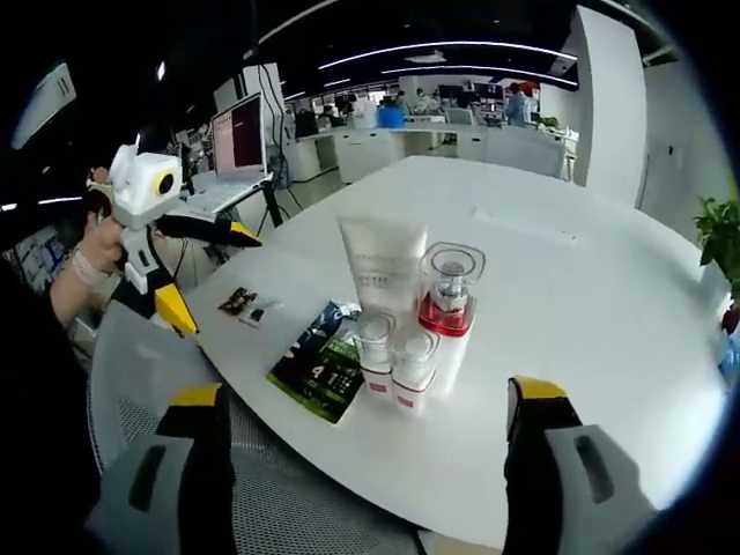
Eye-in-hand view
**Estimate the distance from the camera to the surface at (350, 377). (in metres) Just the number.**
0.26

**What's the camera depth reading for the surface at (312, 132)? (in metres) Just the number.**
3.02

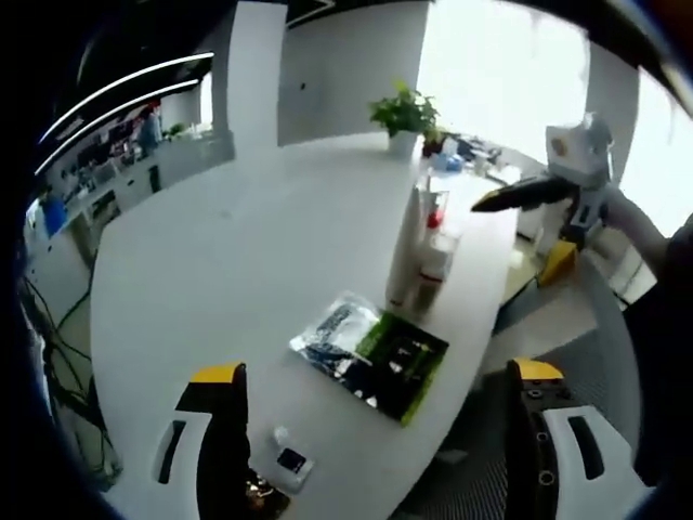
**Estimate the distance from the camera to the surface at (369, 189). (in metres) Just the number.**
0.62

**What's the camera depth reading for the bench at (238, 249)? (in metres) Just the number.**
0.38

